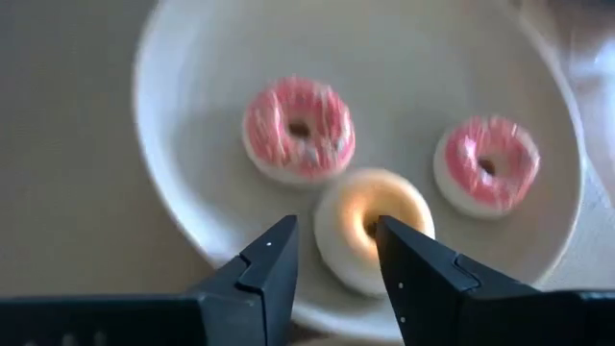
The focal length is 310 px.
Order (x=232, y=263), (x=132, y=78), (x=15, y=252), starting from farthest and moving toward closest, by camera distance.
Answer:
(x=132, y=78) → (x=15, y=252) → (x=232, y=263)

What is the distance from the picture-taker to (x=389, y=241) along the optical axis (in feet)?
0.300

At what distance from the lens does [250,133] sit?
5.04 inches

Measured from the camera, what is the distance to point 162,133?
134 millimetres

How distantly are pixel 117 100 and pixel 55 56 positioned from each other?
0.123 feet

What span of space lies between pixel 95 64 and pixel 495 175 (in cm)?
20.2

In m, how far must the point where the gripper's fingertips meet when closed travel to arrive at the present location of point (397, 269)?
0.027

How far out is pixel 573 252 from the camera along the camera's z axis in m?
0.166

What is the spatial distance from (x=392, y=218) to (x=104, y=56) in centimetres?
15.7

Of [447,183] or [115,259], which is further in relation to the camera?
[447,183]

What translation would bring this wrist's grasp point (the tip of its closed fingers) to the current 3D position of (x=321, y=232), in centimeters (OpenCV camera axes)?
(-0.6, 0.5, 1.8)

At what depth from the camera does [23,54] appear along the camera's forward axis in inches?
5.69

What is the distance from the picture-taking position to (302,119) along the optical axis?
13.7 centimetres

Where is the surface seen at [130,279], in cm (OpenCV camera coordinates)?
(-7.1, 4.1, 12.1)

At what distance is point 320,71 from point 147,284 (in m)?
0.129

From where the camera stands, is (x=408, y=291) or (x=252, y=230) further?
(x=252, y=230)

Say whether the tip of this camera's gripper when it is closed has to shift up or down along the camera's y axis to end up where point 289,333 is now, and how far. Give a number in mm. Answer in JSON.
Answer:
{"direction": "down", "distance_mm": 41}

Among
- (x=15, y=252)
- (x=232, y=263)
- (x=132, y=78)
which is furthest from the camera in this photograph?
(x=132, y=78)

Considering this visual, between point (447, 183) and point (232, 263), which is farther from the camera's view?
point (447, 183)

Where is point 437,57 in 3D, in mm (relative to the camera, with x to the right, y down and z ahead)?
(74, -69, 181)

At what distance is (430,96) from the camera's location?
0.568 feet

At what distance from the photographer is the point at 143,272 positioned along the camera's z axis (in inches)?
4.84

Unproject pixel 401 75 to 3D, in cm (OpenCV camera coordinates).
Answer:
(5.1, -5.6, 17.6)

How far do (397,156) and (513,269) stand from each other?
0.075 m

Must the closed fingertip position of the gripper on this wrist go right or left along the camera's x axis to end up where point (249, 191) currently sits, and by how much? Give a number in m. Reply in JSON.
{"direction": "left", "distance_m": 0.037}

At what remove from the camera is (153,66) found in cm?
14.1

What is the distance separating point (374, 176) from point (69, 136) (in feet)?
0.440
